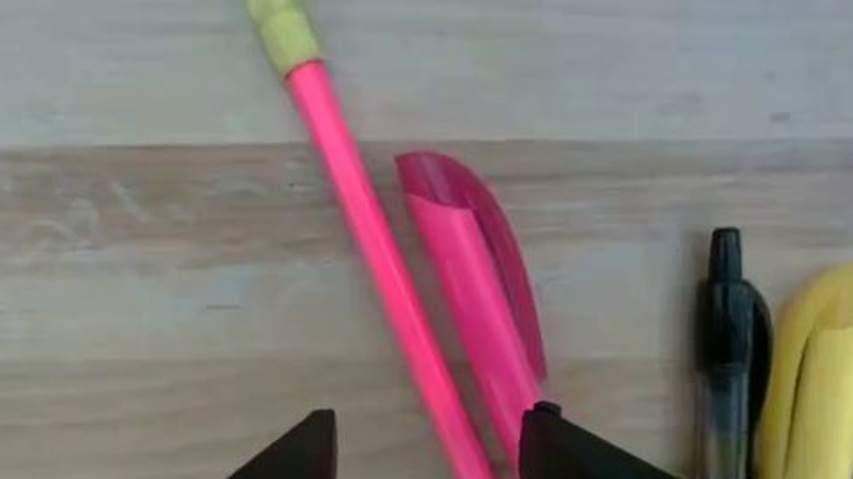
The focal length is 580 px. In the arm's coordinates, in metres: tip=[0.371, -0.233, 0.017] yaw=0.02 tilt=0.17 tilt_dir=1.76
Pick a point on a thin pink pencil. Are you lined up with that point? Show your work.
Thin pink pencil: pixel (390, 303)
Going straight down, the gripper lands at: (416, 393)
Error right in the image ~ -0.006 m
Error up in the image ~ 0.020 m
Image right, in the arm's axes = (cos(yaw), sin(yaw)) = (cos(0.02), sin(0.02)) = (1.000, 0.020)
Image up, in the arm's axes = (-sin(yaw), cos(yaw)) = (-0.020, 1.000)
Move = error right * image right + error up * image up = -0.006 * (1.000, 0.020) + 0.020 * (-0.020, 1.000) = (-0.006, 0.020) m
New position = tip + move = (0.371, -0.233) + (-0.006, 0.020) = (0.365, -0.213) m
Distance to move = sqrt((-0.006)**2 + 0.020**2) = 0.021 m
Lined up (within 0.02 m)? 0.021 >= 0.02, so no
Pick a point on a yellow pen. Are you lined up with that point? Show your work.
Yellow pen: pixel (825, 408)
Going straight down, the gripper lands at: (416, 393)
Error right in the image ~ 0.087 m
Error up in the image ~ -0.002 m
Image right, in the arm's axes = (cos(yaw), sin(yaw)) = (cos(0.02), sin(0.02)) = (1.000, 0.020)
Image up, in the arm's axes = (-sin(yaw), cos(yaw)) = (-0.020, 1.000)
Move = error right * image right + error up * image up = 0.087 * (1.000, 0.020) + (-0.002) * (-0.020, 1.000) = (0.087, 0.000) m
New position = tip + move = (0.371, -0.233) + (0.087, 0.000) = (0.458, -0.233) m
Distance to move = sqrt(0.087**2 + 0.000**2) = 0.087 m
Lined up (within 0.02 m)? 0.087 >= 0.02, so no
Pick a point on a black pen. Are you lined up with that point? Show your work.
Black pen: pixel (729, 383)
Going straight down, the gripper lands at: (416, 393)
Error right in the image ~ 0.068 m
Error up in the image ~ 0.003 m
Image right, in the arm's axes = (cos(yaw), sin(yaw)) = (cos(0.02), sin(0.02)) = (1.000, 0.020)
Image up, in the arm's axes = (-sin(yaw), cos(yaw)) = (-0.020, 1.000)
Move = error right * image right + error up * image up = 0.068 * (1.000, 0.020) + 0.003 * (-0.020, 1.000) = (0.068, 0.004) m
New position = tip + move = (0.371, -0.233) + (0.068, 0.004) = (0.439, -0.229) m
Distance to move = sqrt(0.068**2 + 0.004**2) = 0.068 m
Lined up (within 0.02 m)? 0.068 >= 0.02, so no
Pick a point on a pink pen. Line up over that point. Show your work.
Pink pen: pixel (479, 282)
Going straight down, the gripper lands at: (416, 393)
Error right in the image ~ 0.013 m
Error up in the image ~ 0.025 m
Image right, in the arm's axes = (cos(yaw), sin(yaw)) = (cos(0.02), sin(0.02)) = (1.000, 0.020)
Image up, in the arm's axes = (-sin(yaw), cos(yaw)) = (-0.020, 1.000)
Move = error right * image right + error up * image up = 0.013 * (1.000, 0.020) + 0.025 * (-0.020, 1.000) = (0.012, 0.025) m
New position = tip + move = (0.371, -0.233) + (0.012, 0.025) = (0.383, -0.208) m
Distance to move = sqrt(0.012**2 + 0.025**2) = 0.028 m
Lined up before moving (within 0.02 m)? 0.028 >= 0.02, so no
